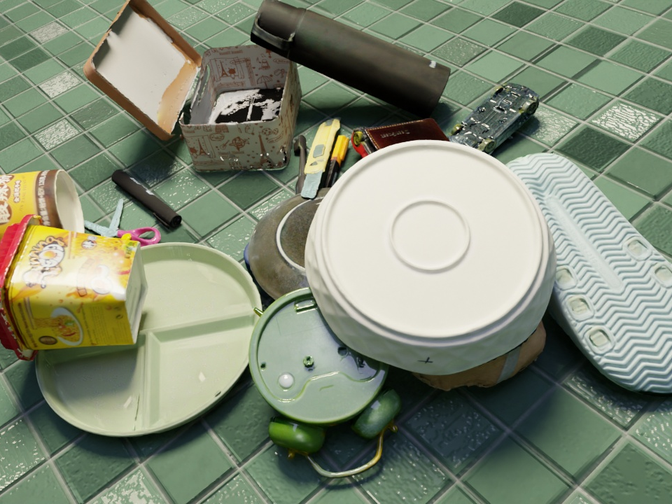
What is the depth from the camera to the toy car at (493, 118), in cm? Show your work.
Edges: (465, 145), (528, 87)
Actual size across the view ≈ 10.2 cm
Size in pixels = √((528 − 465)² + (145 − 87)²) = 86 px
Focal length ≈ 640 px
Distance from the camera = focal length × actual size / size in pixels = 640 × 10.2 / 86 = 75.9 cm
